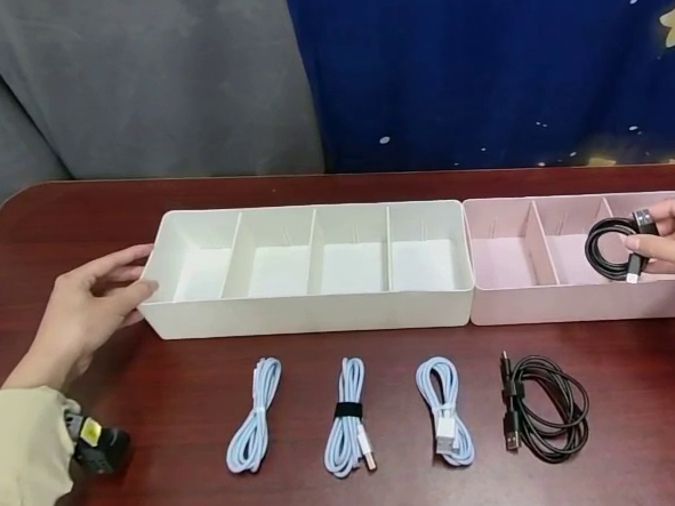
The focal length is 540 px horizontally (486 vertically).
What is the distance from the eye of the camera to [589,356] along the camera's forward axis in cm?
46.1

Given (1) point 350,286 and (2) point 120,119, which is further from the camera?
(2) point 120,119

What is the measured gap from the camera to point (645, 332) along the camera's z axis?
474 millimetres

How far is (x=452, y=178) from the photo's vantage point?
0.640m

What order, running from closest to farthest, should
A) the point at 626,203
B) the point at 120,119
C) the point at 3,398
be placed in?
1. the point at 3,398
2. the point at 626,203
3. the point at 120,119

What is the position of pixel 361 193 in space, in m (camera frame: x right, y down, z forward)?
(0.028, -0.078, 0.628)

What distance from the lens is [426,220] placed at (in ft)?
1.856

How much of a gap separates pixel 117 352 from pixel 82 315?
107 millimetres

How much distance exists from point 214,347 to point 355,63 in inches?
12.64

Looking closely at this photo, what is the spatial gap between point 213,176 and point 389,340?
333mm

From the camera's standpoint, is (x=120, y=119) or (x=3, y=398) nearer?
(x=3, y=398)

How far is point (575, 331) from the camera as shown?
0.487 m

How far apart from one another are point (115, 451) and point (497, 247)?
381 millimetres

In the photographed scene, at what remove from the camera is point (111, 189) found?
2.281 feet

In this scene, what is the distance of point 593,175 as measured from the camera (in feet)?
2.007

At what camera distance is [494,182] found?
0.628 meters

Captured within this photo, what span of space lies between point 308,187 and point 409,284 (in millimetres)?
200

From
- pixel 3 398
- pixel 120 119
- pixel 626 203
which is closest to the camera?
pixel 3 398

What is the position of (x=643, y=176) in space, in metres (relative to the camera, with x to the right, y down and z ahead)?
(0.368, -0.100, 0.601)

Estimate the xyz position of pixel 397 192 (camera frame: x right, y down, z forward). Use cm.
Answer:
(7.1, -7.9, 62.4)

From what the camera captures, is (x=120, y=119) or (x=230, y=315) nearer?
(x=230, y=315)

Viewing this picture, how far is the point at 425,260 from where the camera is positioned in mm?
555

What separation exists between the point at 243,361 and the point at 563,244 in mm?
333
